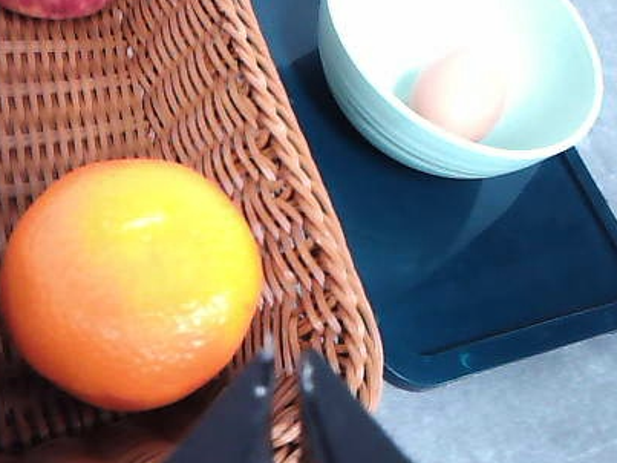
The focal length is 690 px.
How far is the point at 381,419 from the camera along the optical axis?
0.903ft

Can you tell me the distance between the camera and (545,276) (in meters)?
0.337

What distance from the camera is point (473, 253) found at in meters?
0.328

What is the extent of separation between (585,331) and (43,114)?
25.5 cm

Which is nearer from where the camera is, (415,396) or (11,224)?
(11,224)

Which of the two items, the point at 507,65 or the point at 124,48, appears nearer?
the point at 124,48

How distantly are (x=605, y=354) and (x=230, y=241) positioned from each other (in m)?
0.213

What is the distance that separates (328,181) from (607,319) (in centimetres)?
14.7

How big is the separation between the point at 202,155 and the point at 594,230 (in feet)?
0.705

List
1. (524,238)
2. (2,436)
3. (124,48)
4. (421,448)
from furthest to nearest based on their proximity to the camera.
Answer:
(524,238), (124,48), (421,448), (2,436)

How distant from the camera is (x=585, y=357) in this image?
1.073 feet

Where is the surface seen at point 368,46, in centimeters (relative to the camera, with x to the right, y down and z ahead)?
(3.0, -9.3, 34.8)

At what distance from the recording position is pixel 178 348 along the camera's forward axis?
191mm

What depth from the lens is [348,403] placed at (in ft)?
0.344

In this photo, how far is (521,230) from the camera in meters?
0.346

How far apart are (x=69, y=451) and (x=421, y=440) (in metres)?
0.137

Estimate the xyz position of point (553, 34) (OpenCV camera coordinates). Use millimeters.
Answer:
(122, -98, 348)

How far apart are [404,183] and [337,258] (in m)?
0.121

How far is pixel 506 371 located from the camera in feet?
1.007

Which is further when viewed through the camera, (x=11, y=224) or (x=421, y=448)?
(x=421, y=448)

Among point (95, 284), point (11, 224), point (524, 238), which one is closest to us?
point (95, 284)

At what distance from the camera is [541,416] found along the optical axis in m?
0.303

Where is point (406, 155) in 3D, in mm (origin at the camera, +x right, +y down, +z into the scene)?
(42, -33, 300)
